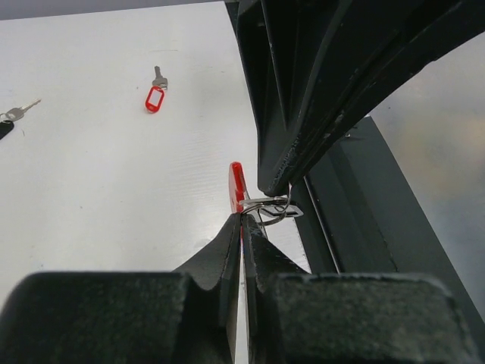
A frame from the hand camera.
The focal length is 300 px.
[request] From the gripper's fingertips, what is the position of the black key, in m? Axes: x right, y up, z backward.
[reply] (-0.338, 0.105, -0.273)
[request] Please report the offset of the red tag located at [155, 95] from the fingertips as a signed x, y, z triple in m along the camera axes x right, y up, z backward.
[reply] (-0.134, 0.157, -0.306)
